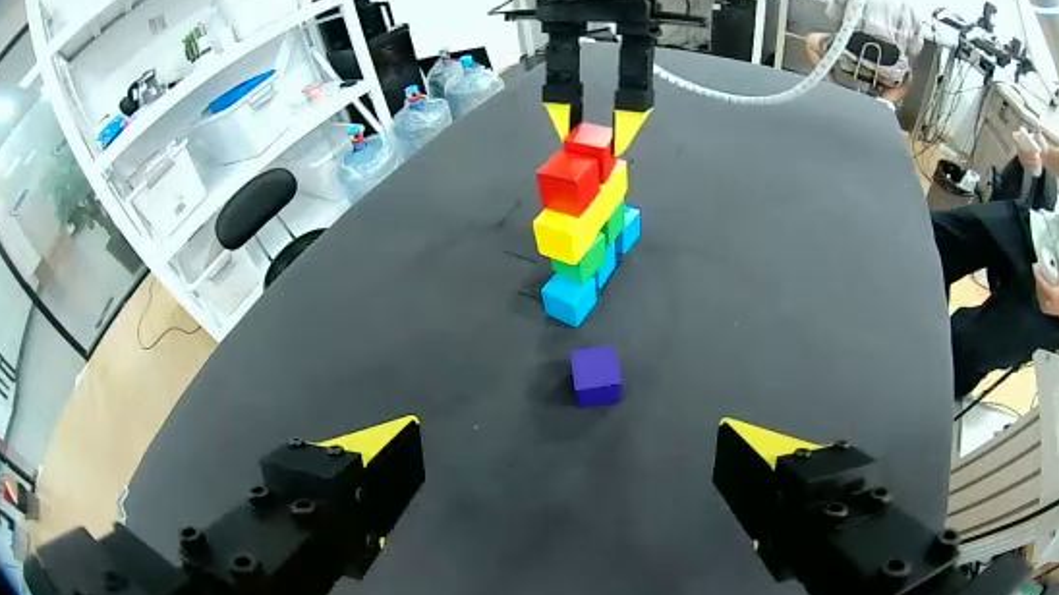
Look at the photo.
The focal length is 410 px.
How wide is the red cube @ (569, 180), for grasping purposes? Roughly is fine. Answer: 4 cm
